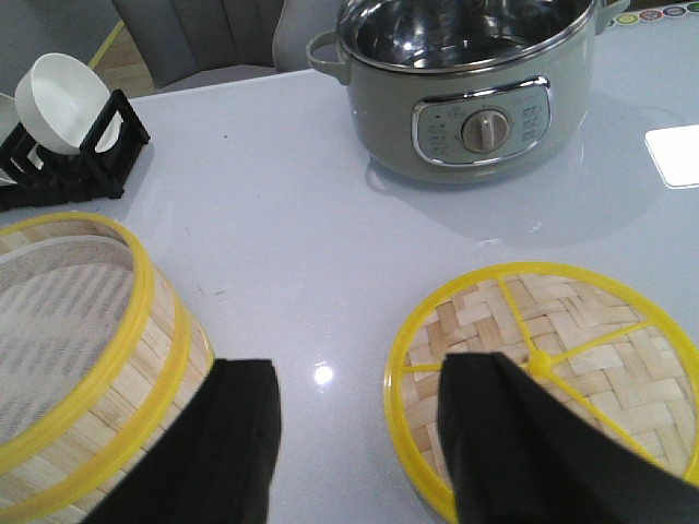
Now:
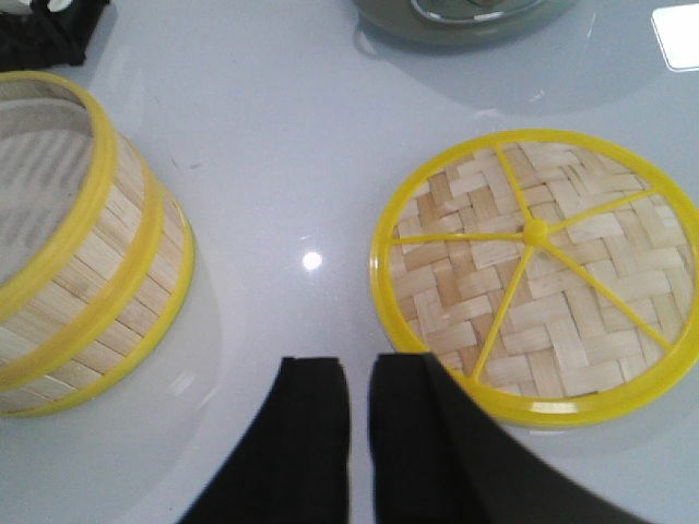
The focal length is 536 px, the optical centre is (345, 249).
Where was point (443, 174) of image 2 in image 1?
[450, 303]
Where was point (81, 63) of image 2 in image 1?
[119, 197]
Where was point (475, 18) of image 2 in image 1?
[475, 163]
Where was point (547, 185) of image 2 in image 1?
[548, 316]
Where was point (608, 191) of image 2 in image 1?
[606, 323]
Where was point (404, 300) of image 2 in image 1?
[418, 430]
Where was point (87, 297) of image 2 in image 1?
[118, 426]
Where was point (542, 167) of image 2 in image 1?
[542, 299]
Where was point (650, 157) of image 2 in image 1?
[643, 289]
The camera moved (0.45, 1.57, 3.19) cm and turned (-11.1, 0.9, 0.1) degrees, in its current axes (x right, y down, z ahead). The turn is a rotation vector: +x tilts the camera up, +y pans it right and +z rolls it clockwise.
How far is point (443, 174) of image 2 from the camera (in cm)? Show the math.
Same point in image 1: (450, 303)
Lens distortion: small
Corrected for the turn = (450, 303) rotated by (11.1, -0.9, -0.1) degrees = (441, 199)
Shift in y = 199 − 174 = 25 px
Pixels from centre = 199 − 249 = -50 px
Depth = (focal length × move down − pixels from centre × move ahead) ÷ shift = (536 × 1.57 − (-50) × 3.19) ÷ 25 = (841.52 − (-159.5)) ÷ 25 = 1001.02 ÷ 25 = 40.0 cm
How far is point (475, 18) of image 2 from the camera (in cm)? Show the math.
Same point in image 1: (475, 163)
Lens distortion: small
Corrected for the turn = (475, 163) rotated by (11.1, -0.9, -0.1) degrees = (472, 52)
Shift in y = 52 − 18 = 34 px
Pixels from centre = 52 − 249 = -197 px
Depth = (focal length × move down − pixels from centre × move ahead) ÷ shift = (536 × 1.57 − (-197) × 3.19) ÷ 34 = (841.52 − (-628.43)) ÷ 34 = 1469.95 ÷ 34 = 43.2 cm
